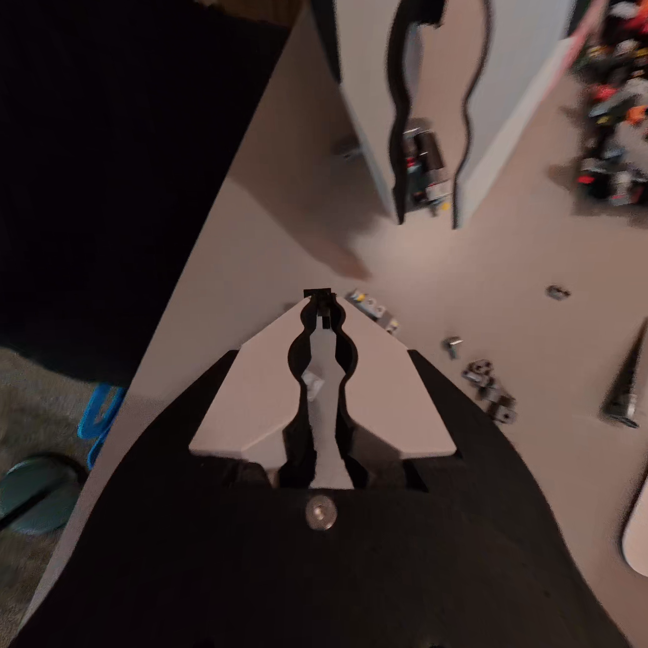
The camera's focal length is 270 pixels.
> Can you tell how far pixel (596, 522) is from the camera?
roughly 216 mm
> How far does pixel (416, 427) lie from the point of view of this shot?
roughly 69 mm
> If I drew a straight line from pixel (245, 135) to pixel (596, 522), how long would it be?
roughly 388 mm
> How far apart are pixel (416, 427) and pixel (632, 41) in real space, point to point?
roughly 306 mm
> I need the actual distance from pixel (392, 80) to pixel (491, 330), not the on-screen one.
roughly 168 mm
